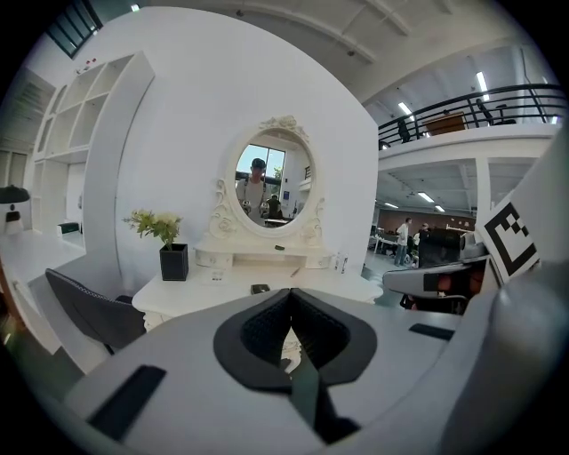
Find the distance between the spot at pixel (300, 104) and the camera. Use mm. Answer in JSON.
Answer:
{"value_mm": 691}
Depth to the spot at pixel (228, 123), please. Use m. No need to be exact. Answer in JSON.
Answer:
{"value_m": 0.59}
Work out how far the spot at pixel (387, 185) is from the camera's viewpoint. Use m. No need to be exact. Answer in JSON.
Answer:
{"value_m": 3.81}
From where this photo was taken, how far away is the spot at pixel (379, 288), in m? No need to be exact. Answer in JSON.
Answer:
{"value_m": 0.55}
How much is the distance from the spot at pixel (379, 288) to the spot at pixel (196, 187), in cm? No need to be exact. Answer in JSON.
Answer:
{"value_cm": 105}
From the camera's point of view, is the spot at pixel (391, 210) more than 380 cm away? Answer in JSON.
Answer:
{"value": true}
